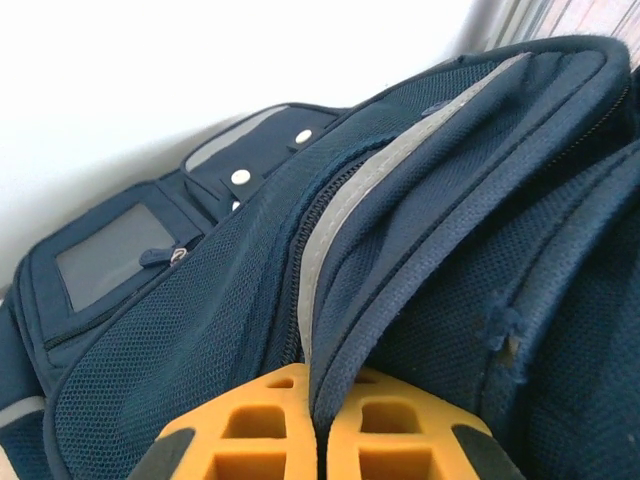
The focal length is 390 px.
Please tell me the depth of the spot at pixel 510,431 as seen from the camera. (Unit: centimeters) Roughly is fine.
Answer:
7cm.
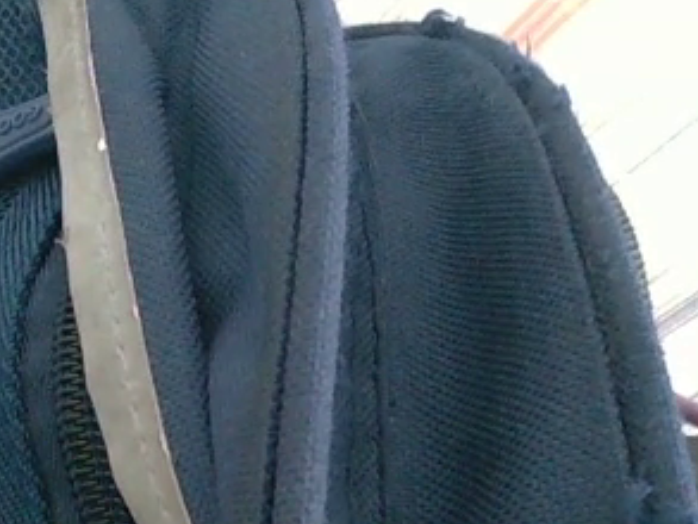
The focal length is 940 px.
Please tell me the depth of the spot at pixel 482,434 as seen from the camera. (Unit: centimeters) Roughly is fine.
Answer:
10cm.
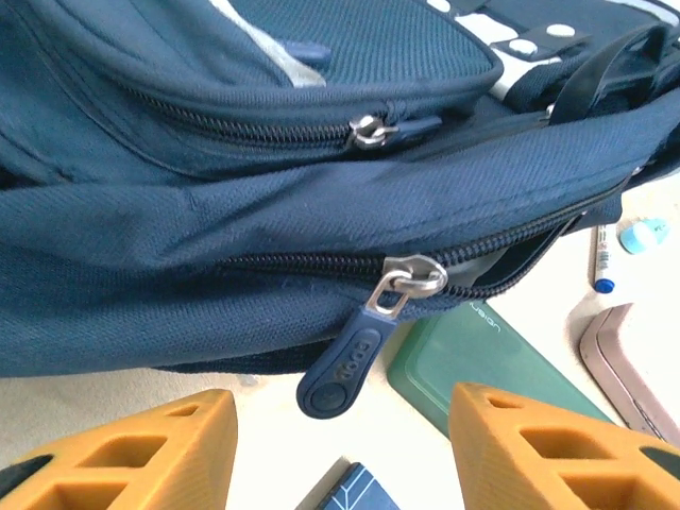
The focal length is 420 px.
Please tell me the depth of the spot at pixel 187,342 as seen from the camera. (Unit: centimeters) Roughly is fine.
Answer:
9cm.
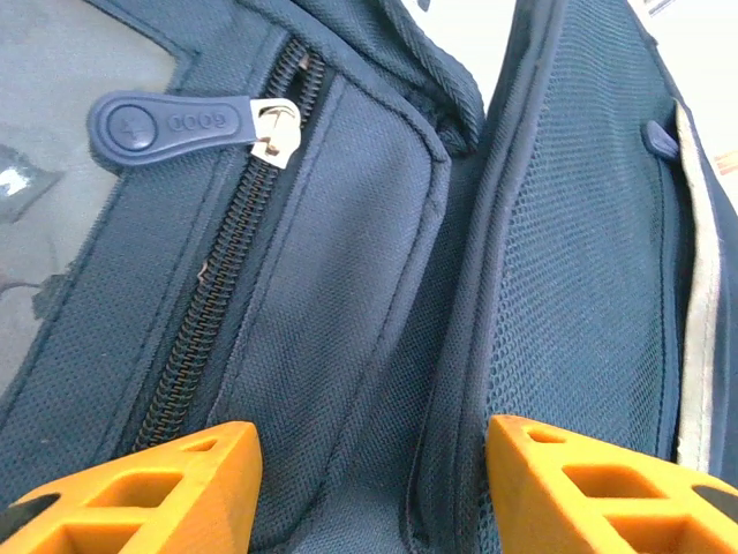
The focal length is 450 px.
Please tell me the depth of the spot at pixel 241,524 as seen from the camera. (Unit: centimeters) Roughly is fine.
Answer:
8cm.
